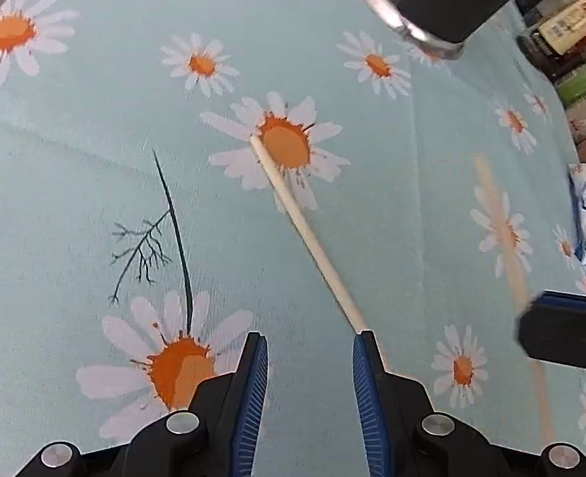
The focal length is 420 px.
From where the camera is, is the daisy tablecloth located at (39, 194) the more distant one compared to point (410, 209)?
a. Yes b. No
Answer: b
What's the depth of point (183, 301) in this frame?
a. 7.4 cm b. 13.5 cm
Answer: b
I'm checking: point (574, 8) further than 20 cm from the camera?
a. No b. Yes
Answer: b
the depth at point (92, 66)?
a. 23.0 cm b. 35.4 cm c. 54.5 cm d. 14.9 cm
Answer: d
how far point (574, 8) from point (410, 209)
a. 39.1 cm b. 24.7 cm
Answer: a
